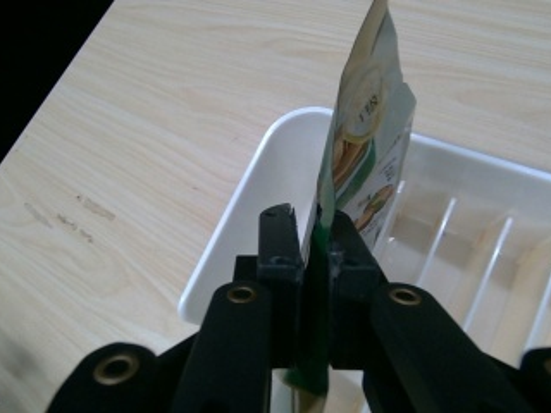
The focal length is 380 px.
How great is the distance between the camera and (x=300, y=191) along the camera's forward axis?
243 millimetres

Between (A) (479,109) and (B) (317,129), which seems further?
(A) (479,109)

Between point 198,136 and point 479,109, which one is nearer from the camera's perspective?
point 479,109

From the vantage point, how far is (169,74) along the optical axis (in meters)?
0.347

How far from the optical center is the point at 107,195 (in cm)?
32.3

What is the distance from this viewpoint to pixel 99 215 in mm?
319

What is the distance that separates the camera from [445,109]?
265 millimetres

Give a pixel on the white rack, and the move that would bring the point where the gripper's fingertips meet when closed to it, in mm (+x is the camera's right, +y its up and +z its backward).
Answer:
(501, 184), offset (93, 16, -53)

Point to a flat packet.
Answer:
[360, 147]

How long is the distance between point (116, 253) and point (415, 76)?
10.68 inches

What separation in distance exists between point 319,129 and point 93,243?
0.730 ft

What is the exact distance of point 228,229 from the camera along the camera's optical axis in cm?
18.7

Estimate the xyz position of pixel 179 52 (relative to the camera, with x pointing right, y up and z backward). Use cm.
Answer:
(-9.1, 14.7, -35.2)

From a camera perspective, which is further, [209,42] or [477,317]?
[209,42]

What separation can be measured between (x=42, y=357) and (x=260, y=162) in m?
0.251

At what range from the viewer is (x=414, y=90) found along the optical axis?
0.275 metres

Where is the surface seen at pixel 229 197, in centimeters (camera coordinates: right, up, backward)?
(-3.6, 0.7, -29.0)

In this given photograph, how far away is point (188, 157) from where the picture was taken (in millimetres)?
312

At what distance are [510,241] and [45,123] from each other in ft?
1.356
